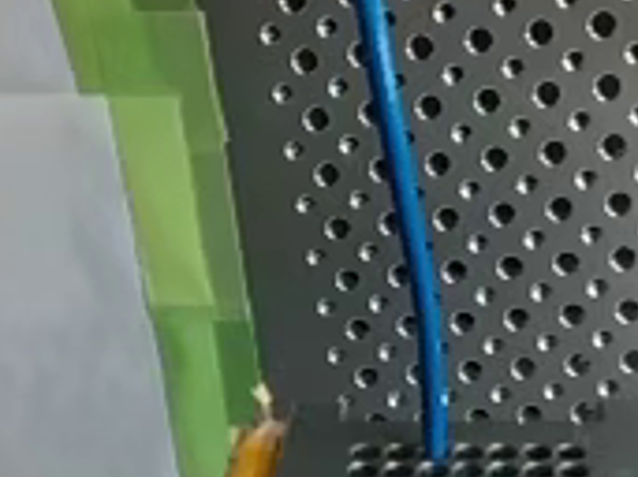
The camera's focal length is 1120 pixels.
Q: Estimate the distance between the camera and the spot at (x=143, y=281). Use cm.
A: 43.6 cm
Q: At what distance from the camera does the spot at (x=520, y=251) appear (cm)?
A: 39.0 cm
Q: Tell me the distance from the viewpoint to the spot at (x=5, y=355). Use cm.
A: 47.3 cm
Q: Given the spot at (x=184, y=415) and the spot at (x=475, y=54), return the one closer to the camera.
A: the spot at (x=475, y=54)
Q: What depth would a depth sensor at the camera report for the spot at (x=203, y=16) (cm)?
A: 39.2 cm
